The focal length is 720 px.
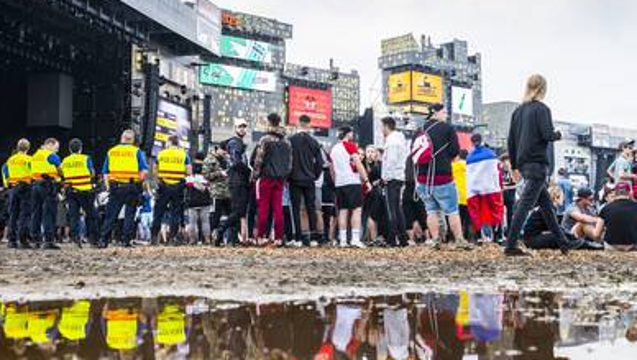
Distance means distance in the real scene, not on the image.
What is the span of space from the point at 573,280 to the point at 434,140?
12.4 ft

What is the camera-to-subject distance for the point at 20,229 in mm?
10534

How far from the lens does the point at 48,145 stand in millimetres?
9764

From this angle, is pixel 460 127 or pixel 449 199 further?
pixel 460 127

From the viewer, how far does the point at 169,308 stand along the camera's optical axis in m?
2.90

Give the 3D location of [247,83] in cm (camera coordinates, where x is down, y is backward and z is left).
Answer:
(-780, -5748, 573)

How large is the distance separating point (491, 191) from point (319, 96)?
2041 inches

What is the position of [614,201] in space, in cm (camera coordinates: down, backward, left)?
(24, -805, -331)

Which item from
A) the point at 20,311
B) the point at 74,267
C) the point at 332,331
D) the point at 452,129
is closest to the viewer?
the point at 332,331

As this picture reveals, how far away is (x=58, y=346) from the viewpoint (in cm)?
203

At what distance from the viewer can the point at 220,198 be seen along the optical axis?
11.2 metres

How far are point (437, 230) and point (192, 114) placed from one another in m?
27.0

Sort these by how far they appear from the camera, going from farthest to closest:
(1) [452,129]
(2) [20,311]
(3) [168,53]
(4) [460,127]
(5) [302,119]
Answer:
(4) [460,127], (3) [168,53], (5) [302,119], (1) [452,129], (2) [20,311]

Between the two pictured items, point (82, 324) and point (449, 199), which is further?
point (449, 199)

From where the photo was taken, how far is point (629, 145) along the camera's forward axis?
1053cm

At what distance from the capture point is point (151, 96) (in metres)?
26.5

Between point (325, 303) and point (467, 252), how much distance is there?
464cm

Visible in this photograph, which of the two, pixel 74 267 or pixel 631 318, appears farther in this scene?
pixel 74 267

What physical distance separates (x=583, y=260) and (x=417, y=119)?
60.4m

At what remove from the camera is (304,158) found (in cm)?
949

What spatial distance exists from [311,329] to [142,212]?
16.3m

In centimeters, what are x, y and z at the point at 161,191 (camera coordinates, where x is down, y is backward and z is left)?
(18, -1115, 243)

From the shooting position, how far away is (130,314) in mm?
2698
